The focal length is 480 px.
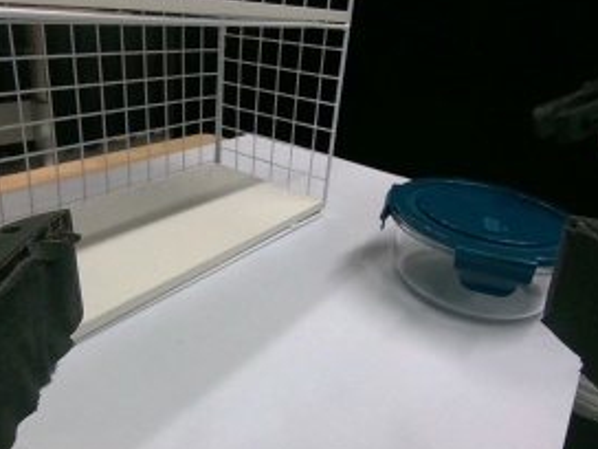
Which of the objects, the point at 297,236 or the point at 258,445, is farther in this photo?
the point at 297,236

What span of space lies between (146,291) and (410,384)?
0.181 metres

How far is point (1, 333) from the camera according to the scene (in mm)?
63

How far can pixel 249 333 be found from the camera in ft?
1.042

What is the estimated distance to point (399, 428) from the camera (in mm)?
262

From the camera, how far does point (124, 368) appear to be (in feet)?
0.899

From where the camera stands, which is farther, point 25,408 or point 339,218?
point 339,218

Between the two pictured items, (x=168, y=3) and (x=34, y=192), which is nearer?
(x=168, y=3)

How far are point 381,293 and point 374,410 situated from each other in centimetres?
12.3

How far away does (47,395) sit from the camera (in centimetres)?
24.9

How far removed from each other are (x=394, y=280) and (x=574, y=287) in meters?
0.322

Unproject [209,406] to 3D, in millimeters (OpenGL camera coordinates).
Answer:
(-49, -99, -259)

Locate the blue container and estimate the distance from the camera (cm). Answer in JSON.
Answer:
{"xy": [473, 238], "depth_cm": 33.7}

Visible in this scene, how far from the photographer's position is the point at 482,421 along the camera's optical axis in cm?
27.5

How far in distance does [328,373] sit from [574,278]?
8.87 inches

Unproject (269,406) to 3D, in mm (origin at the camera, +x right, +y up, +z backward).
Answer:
(-17, -100, -265)

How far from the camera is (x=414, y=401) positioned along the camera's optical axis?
0.924ft

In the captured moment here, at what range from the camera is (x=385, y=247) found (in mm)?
454
